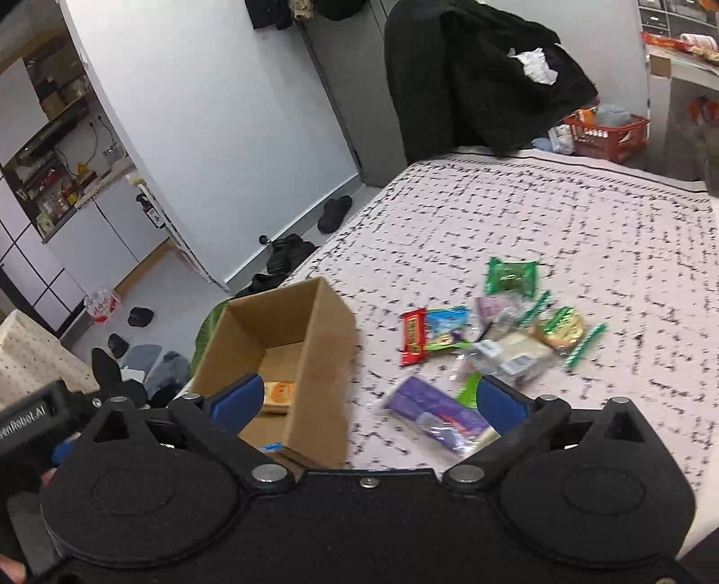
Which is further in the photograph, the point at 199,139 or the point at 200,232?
the point at 200,232

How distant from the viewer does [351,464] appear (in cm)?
29.9

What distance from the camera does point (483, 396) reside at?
4.56 inches

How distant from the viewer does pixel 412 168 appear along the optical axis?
66.7 cm

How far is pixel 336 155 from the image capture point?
1.613 meters

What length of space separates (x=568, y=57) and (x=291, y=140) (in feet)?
4.006

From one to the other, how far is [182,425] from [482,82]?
2.271 ft

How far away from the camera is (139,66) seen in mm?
806

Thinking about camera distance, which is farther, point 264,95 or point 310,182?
point 310,182

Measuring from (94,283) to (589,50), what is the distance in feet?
9.715

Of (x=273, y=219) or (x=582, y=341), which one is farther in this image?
(x=273, y=219)

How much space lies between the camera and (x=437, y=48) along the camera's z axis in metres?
0.483

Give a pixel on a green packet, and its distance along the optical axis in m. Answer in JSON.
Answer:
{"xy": [510, 276], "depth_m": 0.362}

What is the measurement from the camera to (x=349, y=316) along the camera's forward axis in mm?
382

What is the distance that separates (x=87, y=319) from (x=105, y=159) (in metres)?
1.300

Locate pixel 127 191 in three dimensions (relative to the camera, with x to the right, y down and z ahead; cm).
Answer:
(-171.7, -74.6, 183.0)

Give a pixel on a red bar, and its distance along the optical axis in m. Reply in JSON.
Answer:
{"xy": [414, 337], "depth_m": 0.370}

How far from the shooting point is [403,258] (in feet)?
1.591

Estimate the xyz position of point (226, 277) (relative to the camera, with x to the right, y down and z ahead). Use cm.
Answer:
(-64.5, -8.6, 141.4)
